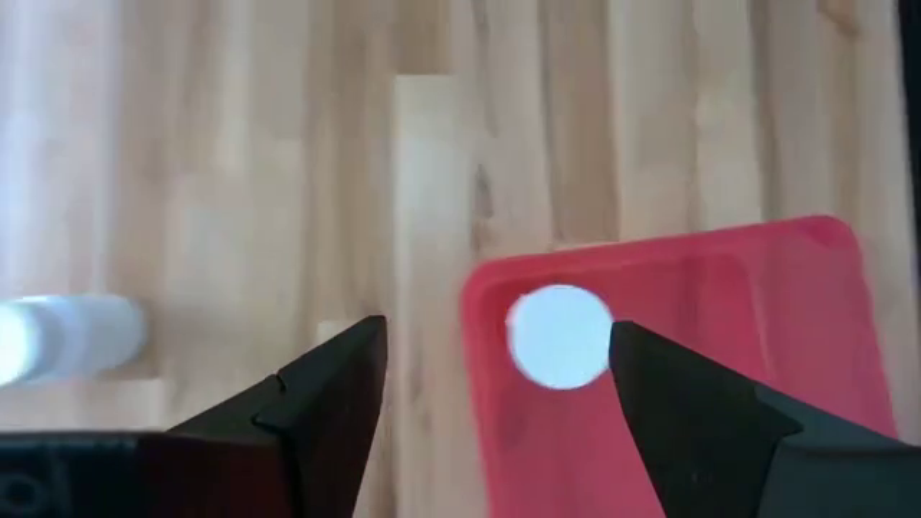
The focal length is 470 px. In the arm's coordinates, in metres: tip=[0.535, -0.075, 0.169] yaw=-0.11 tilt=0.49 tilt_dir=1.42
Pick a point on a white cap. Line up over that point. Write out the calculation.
White cap: pixel (20, 325)
Spot straight below the gripper: (477, 336)
Error right in the picture ≈ -0.192 m
Error up in the picture ≈ 0.006 m
Picture right, in the arm's axes = (cos(yaw), sin(yaw)) = (cos(-0.11), sin(-0.11)) = (0.994, -0.110)
Picture up, in the arm's axes = (-sin(yaw), cos(yaw)) = (0.110, 0.994)
Move = error right · picture right + error up · picture up = -0.192 · (0.994, -0.110) + 0.006 · (0.110, 0.994) = (-0.190, 0.027) m
Target = tip + move = (0.535, -0.075) + (-0.190, 0.027) = (0.345, -0.048) m
Distance to move = √((-0.190)² + 0.027²) = 0.192 m
Already lined up (within 0.02 m)? 0.192 ≥ 0.02, so no
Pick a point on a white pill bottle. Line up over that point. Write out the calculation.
White pill bottle: pixel (72, 335)
Spot straight below the gripper: (477, 336)
Error right in the picture ≈ -0.186 m
Error up in the picture ≈ 0.002 m
Picture right, in the arm's axes = (cos(yaw), sin(yaw)) = (cos(-0.11), sin(-0.11)) = (0.994, -0.110)
Picture up, in the arm's axes = (-sin(yaw), cos(yaw)) = (0.110, 0.994)
Move = error right · picture right + error up · picture up = -0.186 · (0.994, -0.110) + 0.002 · (0.110, 0.994) = (-0.185, 0.022) m
Target = tip + move = (0.535, -0.075) + (-0.185, 0.022) = (0.350, -0.053) m
Distance to move = √((-0.185)² + 0.022²) = 0.186 m
Already lined up (within 0.02 m)? 0.186 ≥ 0.02, so no
